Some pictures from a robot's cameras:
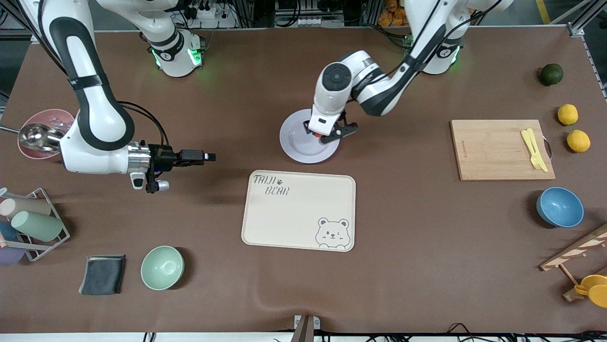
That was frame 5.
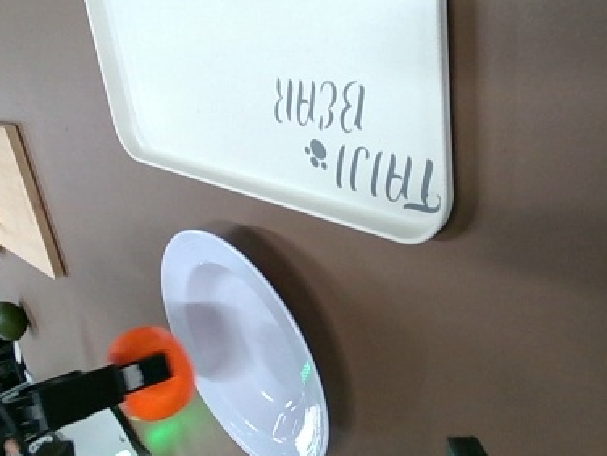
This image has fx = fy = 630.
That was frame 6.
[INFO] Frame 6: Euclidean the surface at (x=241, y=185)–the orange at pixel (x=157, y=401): 22.3 cm
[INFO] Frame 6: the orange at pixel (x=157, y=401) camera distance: 55.6 cm
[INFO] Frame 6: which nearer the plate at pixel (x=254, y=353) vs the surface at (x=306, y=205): The surface at (x=306, y=205)
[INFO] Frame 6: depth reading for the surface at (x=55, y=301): 105.9 cm
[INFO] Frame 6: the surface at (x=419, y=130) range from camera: 32.2 cm
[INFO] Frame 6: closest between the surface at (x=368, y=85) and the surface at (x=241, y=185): The surface at (x=368, y=85)
